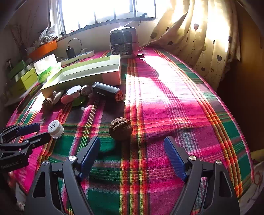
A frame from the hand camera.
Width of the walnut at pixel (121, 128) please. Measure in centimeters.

3 cm.

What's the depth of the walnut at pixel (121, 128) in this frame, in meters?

0.12 m.

